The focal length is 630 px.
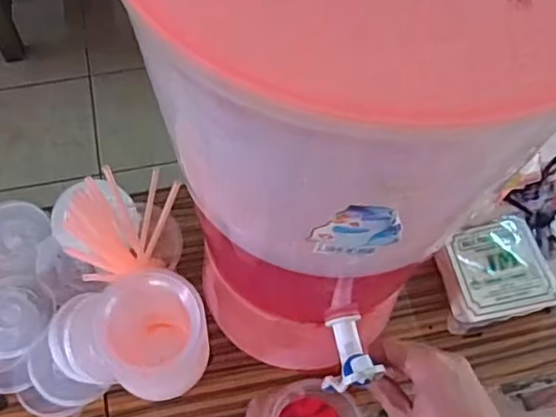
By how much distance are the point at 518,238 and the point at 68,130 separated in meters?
1.12

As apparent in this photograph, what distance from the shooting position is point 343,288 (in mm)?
521

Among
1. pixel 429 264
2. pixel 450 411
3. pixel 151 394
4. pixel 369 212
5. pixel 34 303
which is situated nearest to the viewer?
pixel 369 212

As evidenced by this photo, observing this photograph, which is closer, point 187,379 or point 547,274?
point 187,379

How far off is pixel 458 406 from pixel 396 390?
0.06 m

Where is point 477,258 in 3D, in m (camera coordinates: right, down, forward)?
(0.214, 0.054, 0.688)

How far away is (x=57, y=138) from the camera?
1491mm

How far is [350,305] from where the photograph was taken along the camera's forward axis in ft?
1.73

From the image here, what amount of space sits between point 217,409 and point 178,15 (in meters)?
0.51

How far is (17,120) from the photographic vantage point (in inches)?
59.08

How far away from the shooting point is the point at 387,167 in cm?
28.2

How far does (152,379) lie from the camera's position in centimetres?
53.5

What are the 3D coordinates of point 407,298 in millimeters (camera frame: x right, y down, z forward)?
(144, 101, 709)

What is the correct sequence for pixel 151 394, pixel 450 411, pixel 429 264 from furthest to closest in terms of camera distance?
pixel 429 264 → pixel 151 394 → pixel 450 411

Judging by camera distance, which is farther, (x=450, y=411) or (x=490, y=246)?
(x=490, y=246)

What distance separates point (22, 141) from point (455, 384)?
1284mm

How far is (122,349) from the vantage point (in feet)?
1.68

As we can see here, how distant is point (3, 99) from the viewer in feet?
5.01

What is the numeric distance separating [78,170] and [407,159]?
4.328 feet

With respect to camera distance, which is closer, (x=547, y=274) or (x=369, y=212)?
(x=369, y=212)

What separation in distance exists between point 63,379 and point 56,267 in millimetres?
125

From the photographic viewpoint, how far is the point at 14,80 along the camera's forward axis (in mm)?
1568

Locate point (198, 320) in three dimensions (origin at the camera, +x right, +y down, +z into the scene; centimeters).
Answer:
(-6.5, 9.1, 50.6)
